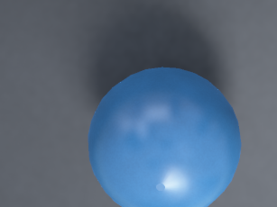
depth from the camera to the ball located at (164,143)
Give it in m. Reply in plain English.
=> The camera is 0.180 m from the ball located at (164,143).
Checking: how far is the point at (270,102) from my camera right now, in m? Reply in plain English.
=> 0.235 m.
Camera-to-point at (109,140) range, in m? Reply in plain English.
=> It's 0.190 m away.
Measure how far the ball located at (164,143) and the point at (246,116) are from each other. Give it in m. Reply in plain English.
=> My estimate is 0.075 m.
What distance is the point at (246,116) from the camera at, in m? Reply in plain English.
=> That's 0.240 m.
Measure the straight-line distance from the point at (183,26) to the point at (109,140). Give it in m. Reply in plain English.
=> Estimated: 0.068 m.
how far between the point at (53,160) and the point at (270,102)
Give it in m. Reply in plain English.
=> Around 0.118 m.
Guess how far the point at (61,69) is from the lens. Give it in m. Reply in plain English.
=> 0.241 m from the camera.
